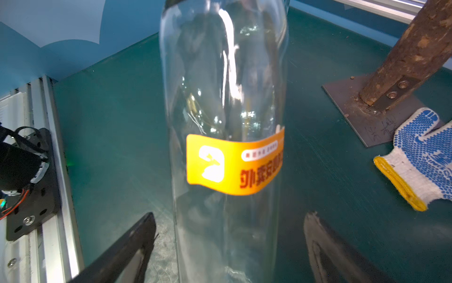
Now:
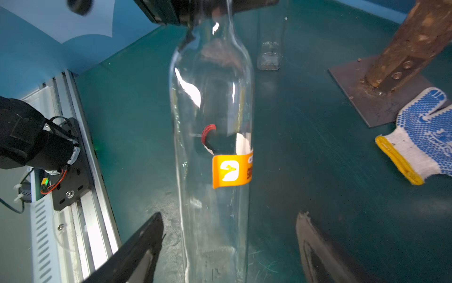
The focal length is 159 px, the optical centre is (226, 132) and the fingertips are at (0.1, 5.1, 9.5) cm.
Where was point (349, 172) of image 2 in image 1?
[349, 195]
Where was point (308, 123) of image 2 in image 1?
[304, 141]
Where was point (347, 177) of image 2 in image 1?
[347, 201]
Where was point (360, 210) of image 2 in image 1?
[362, 239]
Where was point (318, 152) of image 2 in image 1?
[316, 172]
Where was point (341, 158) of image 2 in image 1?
[339, 180]
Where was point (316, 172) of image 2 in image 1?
[314, 195]
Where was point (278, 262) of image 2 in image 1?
out of view
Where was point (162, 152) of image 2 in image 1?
[145, 170]
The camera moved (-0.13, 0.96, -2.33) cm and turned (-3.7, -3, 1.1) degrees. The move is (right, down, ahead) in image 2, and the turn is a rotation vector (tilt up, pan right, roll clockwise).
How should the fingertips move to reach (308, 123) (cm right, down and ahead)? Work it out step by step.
Match in image 1: (304, 141)
Lens distortion: small
Corrected for the turn = (304, 141) rotated by (3.7, 3, -1.1) degrees = (315, 129)
Shift in x = 315 - 308 = 7 px, too small to triangulate
Depth by eye ~ 30.3 cm
Right of the camera ~ 15.8 cm
Down from the camera ~ -1.5 cm
Offset = (right, down, depth) - fingertips = (15.8, -1.5, 30.3) - (0.1, 5.1, 9.5) = (15.7, -6.6, 20.8) cm
If I closed now, would that point be between the fingertips? no
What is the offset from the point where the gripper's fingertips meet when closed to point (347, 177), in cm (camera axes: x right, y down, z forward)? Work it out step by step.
Match in image 1: (347, 201)
Lens distortion: small, but non-square pixels can throw off triangulation
Depth by eye ~ 25.3 cm
Right of the camera ~ 19.4 cm
Down from the camera ~ 6.9 cm
Offset = (right, down, depth) - fingertips = (19.4, 6.9, 25.3) - (0.1, 5.1, 9.5) = (19.3, 1.8, 15.8) cm
If I closed now, would that point be between the fingertips? no
